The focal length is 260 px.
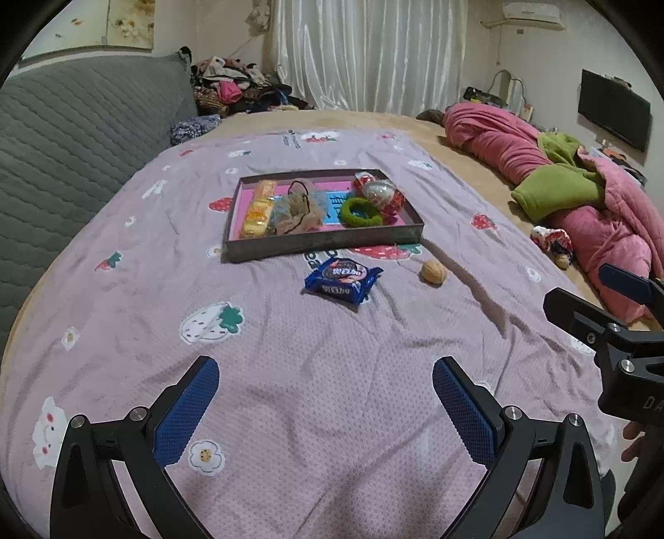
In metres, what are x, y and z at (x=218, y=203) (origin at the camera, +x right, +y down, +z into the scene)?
(-0.220, -0.163, 0.466)

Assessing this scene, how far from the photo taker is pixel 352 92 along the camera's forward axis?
2.04m

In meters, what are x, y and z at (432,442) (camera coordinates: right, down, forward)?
(0.088, 0.134, 0.174)

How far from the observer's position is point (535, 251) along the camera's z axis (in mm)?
384

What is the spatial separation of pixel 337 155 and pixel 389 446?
664 millimetres

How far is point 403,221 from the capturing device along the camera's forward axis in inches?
16.57

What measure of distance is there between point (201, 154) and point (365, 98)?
7.368 feet

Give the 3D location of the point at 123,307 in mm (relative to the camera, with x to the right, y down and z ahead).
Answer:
(-275, 31, 264)

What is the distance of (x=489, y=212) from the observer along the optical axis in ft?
1.59

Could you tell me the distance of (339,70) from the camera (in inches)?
72.53

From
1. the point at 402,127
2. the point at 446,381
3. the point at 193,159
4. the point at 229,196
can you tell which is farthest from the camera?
the point at 402,127

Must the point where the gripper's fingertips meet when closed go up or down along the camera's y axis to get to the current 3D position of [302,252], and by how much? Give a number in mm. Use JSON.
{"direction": "up", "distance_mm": 81}

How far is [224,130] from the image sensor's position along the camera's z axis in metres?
1.01

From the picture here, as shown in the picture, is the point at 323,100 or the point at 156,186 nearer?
the point at 156,186

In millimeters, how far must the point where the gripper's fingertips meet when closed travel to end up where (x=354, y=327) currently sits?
137

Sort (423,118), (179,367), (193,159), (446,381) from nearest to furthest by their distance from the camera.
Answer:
1. (446,381)
2. (179,367)
3. (193,159)
4. (423,118)

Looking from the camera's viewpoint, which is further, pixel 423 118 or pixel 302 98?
pixel 302 98

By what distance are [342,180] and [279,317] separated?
37.1 centimetres

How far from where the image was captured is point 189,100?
44.24 inches

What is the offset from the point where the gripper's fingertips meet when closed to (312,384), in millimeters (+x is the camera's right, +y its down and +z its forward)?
(-13, 54, 84)

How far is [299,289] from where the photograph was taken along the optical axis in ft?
1.01

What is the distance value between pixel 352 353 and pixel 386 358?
0.03m

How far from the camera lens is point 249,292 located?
302 millimetres

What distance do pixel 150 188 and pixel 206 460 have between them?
639 millimetres

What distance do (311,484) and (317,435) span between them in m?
0.04

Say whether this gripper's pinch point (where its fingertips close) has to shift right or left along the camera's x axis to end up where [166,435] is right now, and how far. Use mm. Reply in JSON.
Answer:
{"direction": "left", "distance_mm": 51}

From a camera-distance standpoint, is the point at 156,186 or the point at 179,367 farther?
the point at 156,186
